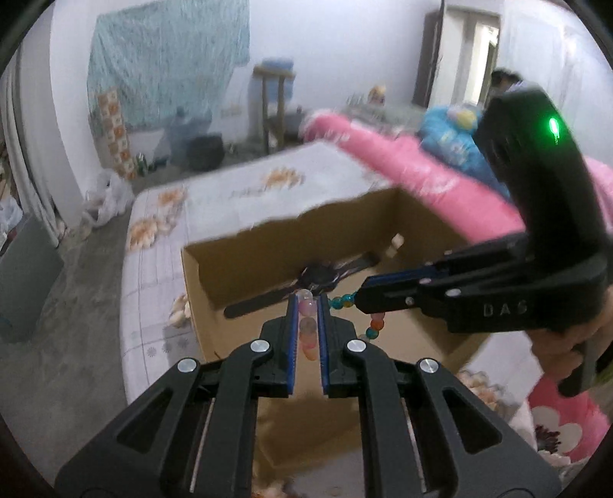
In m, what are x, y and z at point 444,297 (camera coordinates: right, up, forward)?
(0.061, -0.024, 0.090)

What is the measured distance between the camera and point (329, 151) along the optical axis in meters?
0.626

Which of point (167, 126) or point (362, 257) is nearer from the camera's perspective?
point (362, 257)

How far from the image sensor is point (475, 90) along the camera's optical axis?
227.2 cm

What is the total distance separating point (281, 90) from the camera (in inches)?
31.01

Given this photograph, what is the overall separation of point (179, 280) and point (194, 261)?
4.69 inches

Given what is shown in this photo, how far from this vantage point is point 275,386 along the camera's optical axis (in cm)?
6.6

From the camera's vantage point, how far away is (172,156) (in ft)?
5.152

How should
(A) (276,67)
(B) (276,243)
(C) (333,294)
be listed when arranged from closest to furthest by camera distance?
1. (B) (276,243)
2. (C) (333,294)
3. (A) (276,67)

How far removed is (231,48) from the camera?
4.135 ft

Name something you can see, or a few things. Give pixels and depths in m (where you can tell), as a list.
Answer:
- wooden stool (273,104)
- box (214,268): 0.250 m
- pink quilt (402,161): 0.543 m
- white floral bedspread (214,199): 0.471 m

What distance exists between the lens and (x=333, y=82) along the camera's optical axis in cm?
178.1

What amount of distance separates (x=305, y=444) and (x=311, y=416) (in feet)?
0.108

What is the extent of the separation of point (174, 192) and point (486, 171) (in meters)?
0.844

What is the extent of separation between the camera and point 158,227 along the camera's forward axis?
397 mm

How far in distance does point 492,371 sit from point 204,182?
686 mm

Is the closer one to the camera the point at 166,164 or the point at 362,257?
the point at 362,257

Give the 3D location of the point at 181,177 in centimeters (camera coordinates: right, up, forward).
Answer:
(-88.5, 46.4, 142.7)
